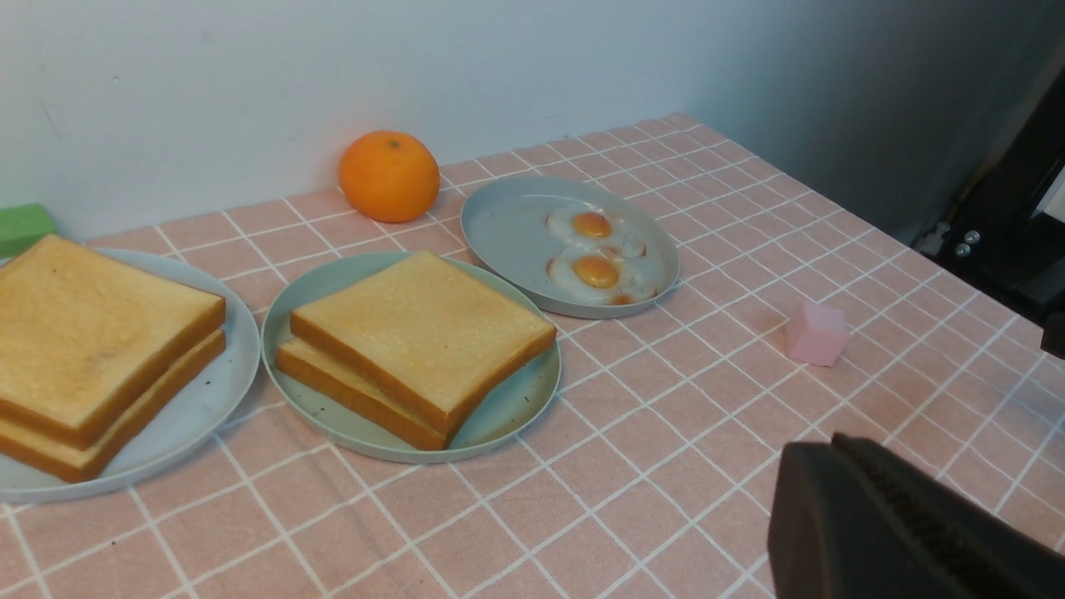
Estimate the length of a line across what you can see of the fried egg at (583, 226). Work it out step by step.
Physical size ≈ 9.9 cm
Endpoints: (546, 218), (644, 241)
Size in pixels = √((644 − 546)² + (241 − 218)²) = 101 px
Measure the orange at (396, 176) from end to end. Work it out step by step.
Physical size ≈ 8.5 cm
Endpoints: (339, 176), (439, 176)
Size in pixels = 439 − 339 = 100 px
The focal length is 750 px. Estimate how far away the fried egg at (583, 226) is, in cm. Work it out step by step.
Distance from the camera = focal length × physical size ÷ size in pixels = 750 × 9.9 ÷ 101 = 73.5 cm
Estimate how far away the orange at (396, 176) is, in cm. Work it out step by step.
Distance from the camera = focal length × physical size ÷ size in pixels = 750 × 8.5 ÷ 100 = 63.8 cm
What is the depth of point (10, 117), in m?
0.47
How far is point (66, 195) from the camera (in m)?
0.52
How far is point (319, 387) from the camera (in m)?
0.49
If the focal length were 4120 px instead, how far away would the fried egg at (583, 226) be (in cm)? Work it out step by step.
Distance from the camera = focal length × physical size ÷ size in pixels = 4120 × 9.9 ÷ 101 = 403.8 cm
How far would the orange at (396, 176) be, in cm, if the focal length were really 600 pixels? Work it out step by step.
Distance from the camera = focal length × physical size ÷ size in pixels = 600 × 8.5 ÷ 100 = 51.0 cm
